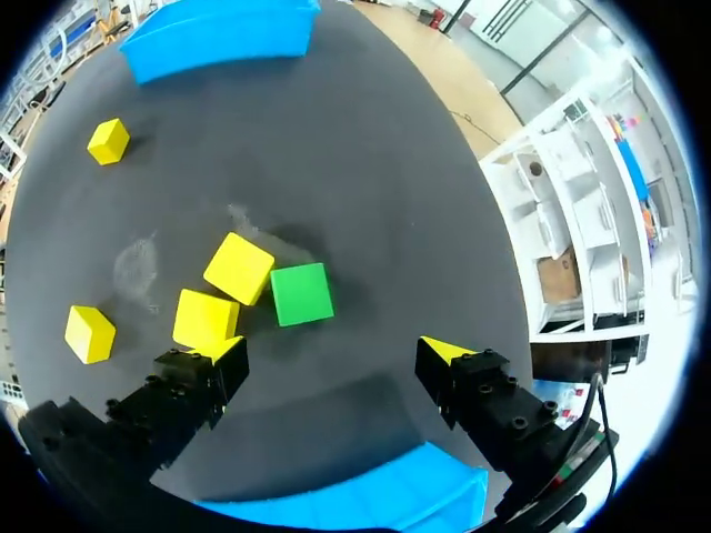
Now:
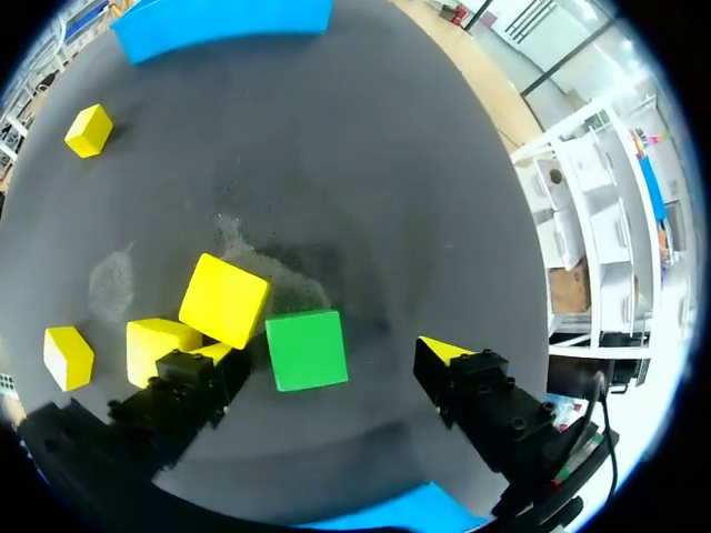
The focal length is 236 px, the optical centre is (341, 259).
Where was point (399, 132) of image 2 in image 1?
[370, 136]
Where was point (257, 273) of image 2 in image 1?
[263, 248]
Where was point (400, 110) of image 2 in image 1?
[371, 118]
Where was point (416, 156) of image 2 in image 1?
[385, 154]
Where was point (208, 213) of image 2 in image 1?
[221, 205]
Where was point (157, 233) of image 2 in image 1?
[177, 223]
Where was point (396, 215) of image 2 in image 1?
[369, 201]
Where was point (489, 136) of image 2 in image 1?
[452, 133]
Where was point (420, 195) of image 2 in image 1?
[389, 185]
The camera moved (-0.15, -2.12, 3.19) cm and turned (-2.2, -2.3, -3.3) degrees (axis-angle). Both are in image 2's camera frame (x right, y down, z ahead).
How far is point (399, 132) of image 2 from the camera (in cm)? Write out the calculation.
Match in image 1: (370, 136)
Lens distortion: too large to triangulate
Depth by eye ≈ 13.7 cm
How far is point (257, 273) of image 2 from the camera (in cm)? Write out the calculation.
Match in image 1: (263, 248)
Lens distortion: small
With the camera's turn undone = (263, 248) rotated by (2.2, 2.3, 3.3) degrees = (274, 235)
Disparity in y = 235 - 273 = -38 px
Pixels from centre = 235 - 259 = -24 px
Depth = (focal length * move down - pixels from centre * move ahead) / disparity = (236 * (-2.12) - (-24) * 3.19) / (-38) = (-500.32 - (-76.56)) / (-38) = -423.76 / (-38) = 11.2 cm
